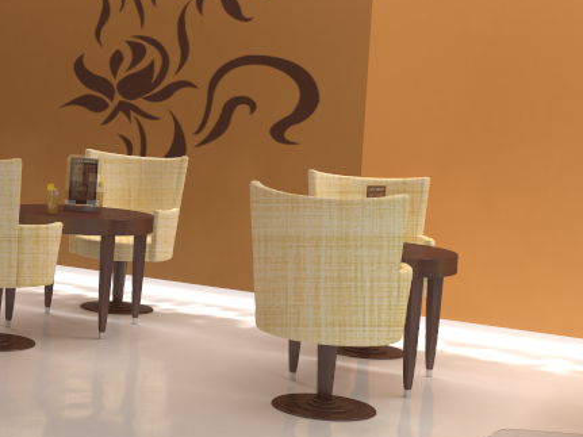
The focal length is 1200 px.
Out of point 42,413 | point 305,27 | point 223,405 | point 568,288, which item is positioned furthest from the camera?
point 305,27

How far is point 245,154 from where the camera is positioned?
831 centimetres

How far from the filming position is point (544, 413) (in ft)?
19.4

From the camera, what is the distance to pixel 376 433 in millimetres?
5255

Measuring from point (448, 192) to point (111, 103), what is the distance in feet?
8.43

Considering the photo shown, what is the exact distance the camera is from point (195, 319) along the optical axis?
7656 millimetres

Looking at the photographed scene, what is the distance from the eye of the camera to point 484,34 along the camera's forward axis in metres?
7.65

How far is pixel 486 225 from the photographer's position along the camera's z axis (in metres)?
7.72

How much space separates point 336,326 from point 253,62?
3.40m

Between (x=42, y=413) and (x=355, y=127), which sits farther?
(x=355, y=127)

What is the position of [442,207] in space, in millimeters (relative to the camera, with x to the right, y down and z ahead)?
(960, -75, 7816)

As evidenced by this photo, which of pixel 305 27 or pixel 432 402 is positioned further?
pixel 305 27

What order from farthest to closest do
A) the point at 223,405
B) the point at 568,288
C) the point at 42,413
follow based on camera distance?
the point at 568,288, the point at 223,405, the point at 42,413

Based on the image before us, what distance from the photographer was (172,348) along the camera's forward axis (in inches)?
263

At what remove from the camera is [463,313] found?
307 inches

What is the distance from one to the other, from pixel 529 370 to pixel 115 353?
232 centimetres

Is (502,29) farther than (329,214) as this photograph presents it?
Yes

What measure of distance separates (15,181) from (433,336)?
233cm

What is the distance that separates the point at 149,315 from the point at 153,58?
1978 mm

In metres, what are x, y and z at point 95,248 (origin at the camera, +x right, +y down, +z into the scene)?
(-1.24, 0.19, 7.55)

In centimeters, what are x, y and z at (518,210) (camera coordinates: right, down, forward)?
(140, -6, 764)

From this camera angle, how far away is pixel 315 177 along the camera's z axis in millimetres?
7136

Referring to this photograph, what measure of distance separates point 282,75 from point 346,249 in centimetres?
319
